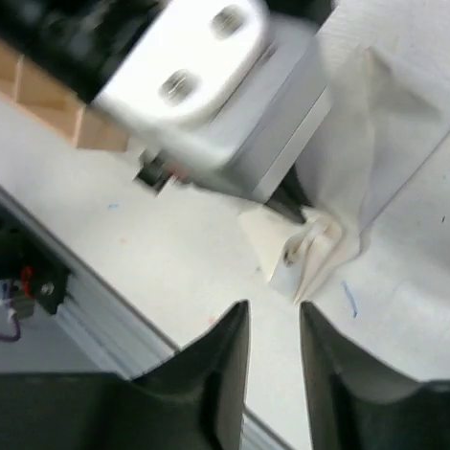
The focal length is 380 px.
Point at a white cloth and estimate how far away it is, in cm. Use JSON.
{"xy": [394, 110], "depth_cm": 21.9}
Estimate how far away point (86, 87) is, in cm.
14.7
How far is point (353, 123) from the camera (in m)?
0.233
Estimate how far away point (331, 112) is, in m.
0.240
